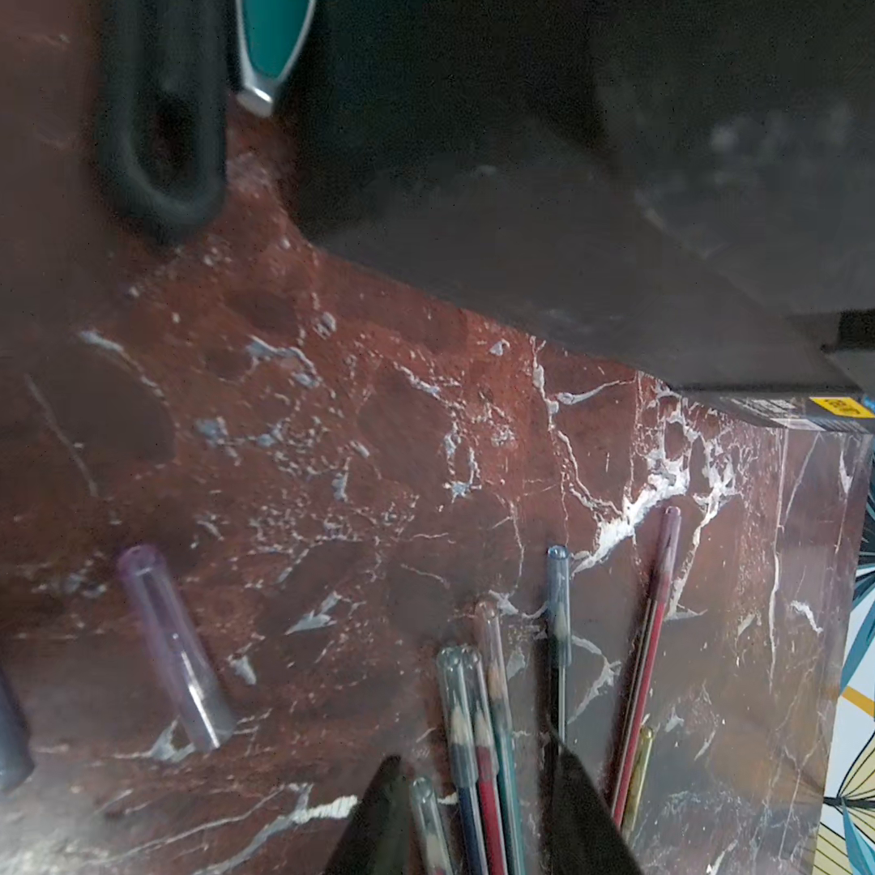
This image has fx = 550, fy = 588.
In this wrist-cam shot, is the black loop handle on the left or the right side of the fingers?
left
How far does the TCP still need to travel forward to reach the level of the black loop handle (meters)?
0.065
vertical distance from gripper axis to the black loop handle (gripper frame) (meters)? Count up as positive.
+0.099
